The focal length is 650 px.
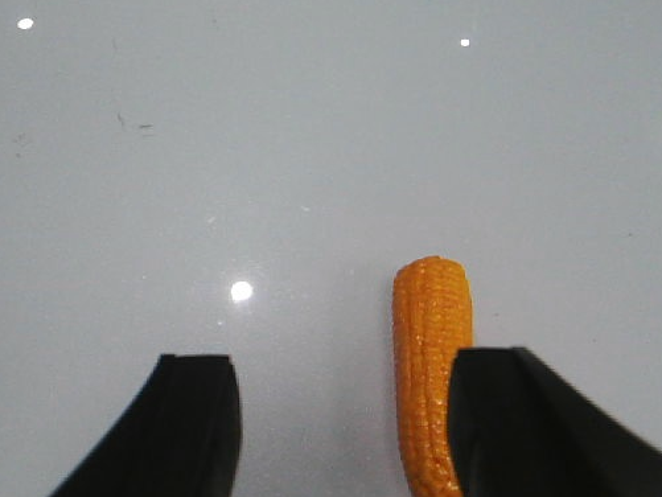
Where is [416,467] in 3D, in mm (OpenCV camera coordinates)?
(40, 103, 312)

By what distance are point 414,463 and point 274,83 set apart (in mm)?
319

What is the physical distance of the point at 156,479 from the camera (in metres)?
0.08

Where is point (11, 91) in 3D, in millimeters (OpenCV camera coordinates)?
(-253, -124, 514)

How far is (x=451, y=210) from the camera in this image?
1.436 feet

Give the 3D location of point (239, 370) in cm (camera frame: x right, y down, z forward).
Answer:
(-5.2, 7.0, 37.5)

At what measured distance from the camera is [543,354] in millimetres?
377

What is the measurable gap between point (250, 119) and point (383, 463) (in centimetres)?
27.2

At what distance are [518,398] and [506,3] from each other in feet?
1.78

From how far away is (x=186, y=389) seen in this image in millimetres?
101

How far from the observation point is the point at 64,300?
401 millimetres

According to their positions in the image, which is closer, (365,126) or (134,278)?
(134,278)

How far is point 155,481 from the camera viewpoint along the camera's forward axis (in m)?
0.08

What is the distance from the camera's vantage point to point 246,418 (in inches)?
14.10

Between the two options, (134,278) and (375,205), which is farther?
(375,205)

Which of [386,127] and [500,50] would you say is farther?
[500,50]

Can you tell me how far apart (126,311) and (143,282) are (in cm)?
2.2

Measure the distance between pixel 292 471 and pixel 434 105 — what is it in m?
0.29

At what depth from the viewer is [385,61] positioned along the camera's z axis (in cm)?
52.9

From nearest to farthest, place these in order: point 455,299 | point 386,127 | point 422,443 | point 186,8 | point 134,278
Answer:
point 422,443
point 455,299
point 134,278
point 386,127
point 186,8

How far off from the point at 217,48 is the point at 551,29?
283 millimetres

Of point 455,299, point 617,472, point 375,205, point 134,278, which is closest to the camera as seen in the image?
point 617,472

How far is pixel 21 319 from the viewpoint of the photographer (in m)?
0.40
